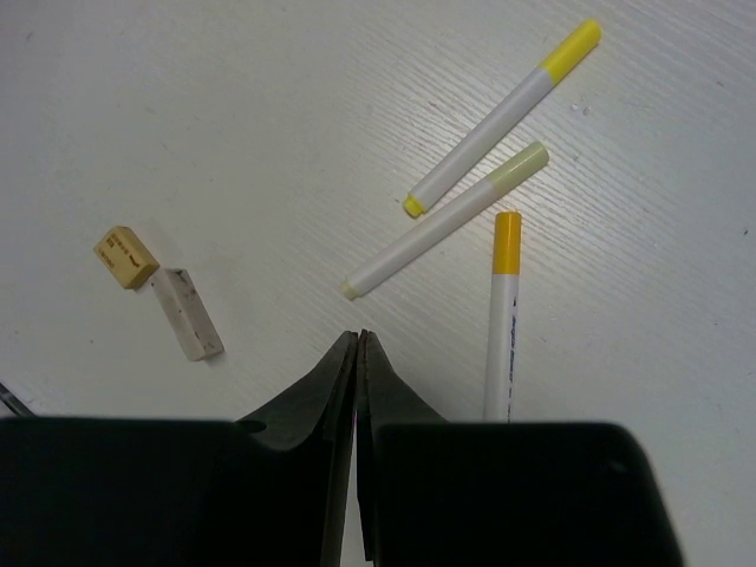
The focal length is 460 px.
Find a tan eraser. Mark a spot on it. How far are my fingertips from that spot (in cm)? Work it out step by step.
Where the fingertips would meet: at (358, 342), depth ≈ 14.9 cm
Tan eraser: at (125, 256), depth ≈ 26.8 cm
Forward = object depth − fingertip depth = 26.8 − 14.9 = 11.9 cm
Right of the fingertips ≈ -14.1 cm
Down from the fingertips ≈ -3.6 cm
Total distance = √(forward² + right² + down²) = √(11.9² + (-14.1)² + (-3.6)²) = 18.8 cm
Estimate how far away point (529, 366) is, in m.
0.23
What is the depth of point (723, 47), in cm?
20.9
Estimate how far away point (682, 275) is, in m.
0.21
